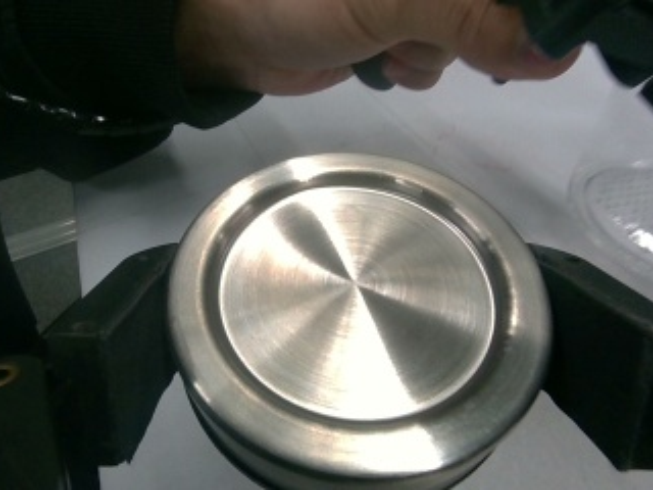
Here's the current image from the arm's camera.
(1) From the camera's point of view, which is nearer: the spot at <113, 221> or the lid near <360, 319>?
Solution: The closer one is the lid near <360, 319>.
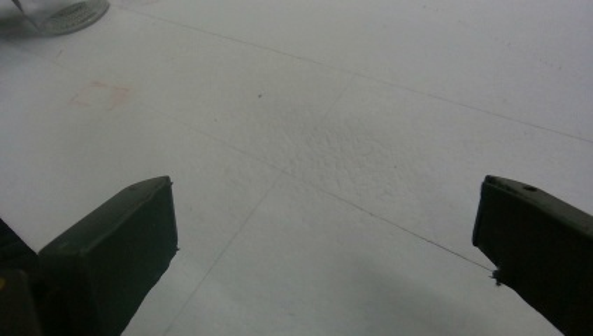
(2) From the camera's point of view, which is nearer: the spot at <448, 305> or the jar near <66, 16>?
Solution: The closer one is the spot at <448, 305>.
